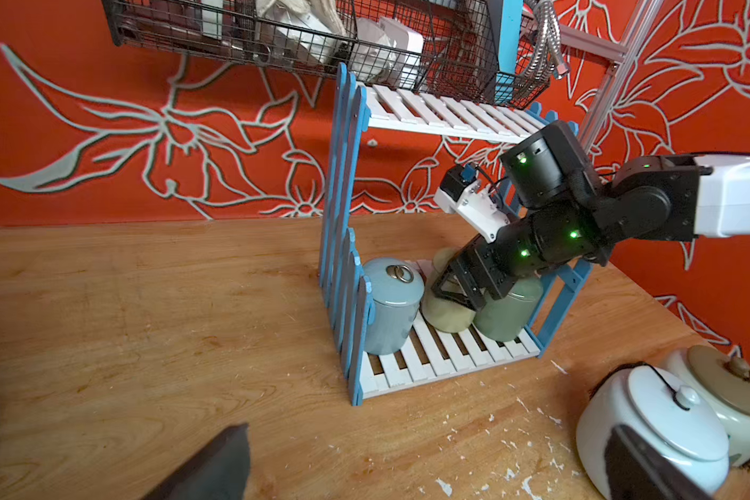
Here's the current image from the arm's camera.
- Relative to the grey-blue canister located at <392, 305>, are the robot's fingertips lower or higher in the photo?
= lower
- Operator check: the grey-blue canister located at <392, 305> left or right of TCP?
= left
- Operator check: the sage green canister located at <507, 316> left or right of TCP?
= right
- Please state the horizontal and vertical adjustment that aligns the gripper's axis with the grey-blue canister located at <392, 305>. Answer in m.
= 0.034 left and 0.156 down
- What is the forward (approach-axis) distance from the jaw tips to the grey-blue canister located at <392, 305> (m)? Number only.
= 0.264
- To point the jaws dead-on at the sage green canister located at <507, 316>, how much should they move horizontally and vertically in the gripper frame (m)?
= 0.116 right and 0.226 down
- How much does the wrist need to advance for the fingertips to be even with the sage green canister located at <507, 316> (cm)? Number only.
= 33.3
